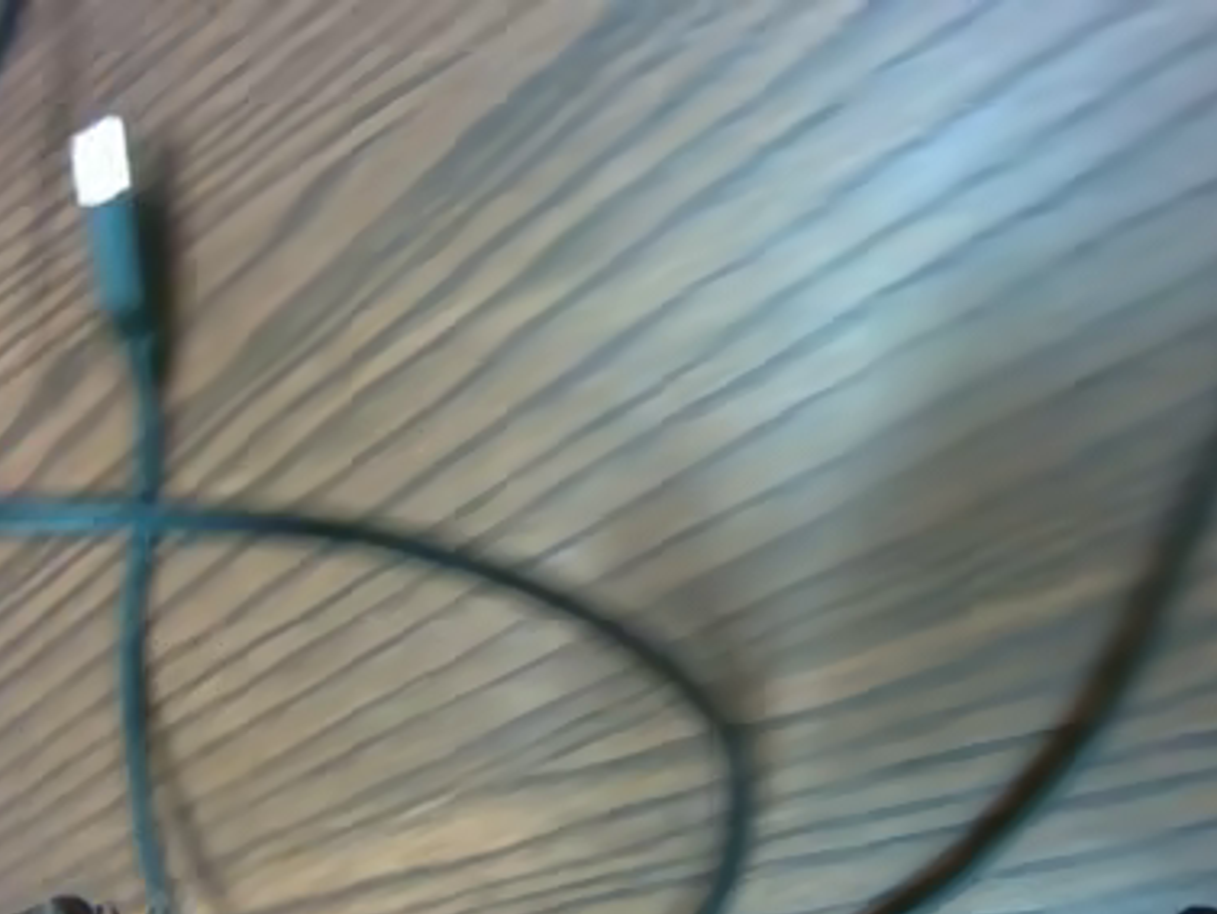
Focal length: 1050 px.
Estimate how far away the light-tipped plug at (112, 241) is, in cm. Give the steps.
True span ≈ 4.3 cm
Edge pixels: (95, 125), (126, 336)
Span in pixels = √((126 - 95)² + (336 - 125)²) = 213 px
Depth = focal length × true span / span in pixels = 1050 × 4.3 / 213 = 21.2 cm
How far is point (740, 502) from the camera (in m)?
0.181
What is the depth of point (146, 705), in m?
0.235
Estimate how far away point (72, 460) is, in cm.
22.9
